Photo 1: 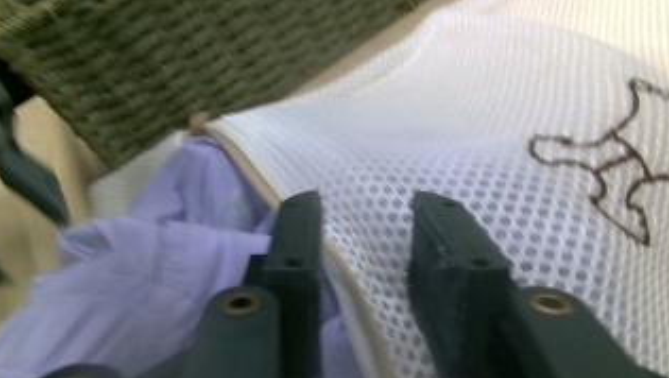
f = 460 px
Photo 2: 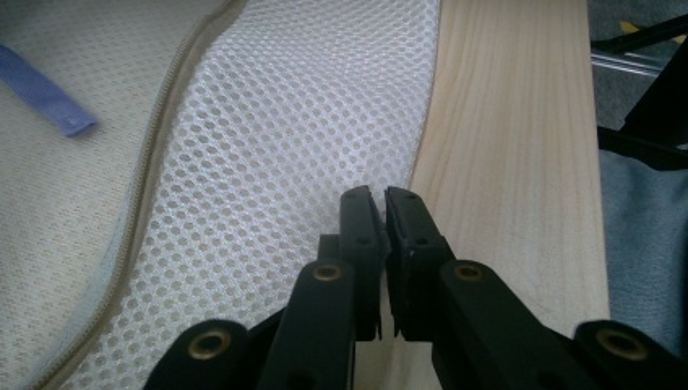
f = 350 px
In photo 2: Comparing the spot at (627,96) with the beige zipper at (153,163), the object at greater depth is the spot at (627,96).
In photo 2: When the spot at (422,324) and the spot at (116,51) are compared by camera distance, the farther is the spot at (116,51).
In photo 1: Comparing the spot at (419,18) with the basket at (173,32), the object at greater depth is the spot at (419,18).
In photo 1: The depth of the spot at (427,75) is 11.0 inches.
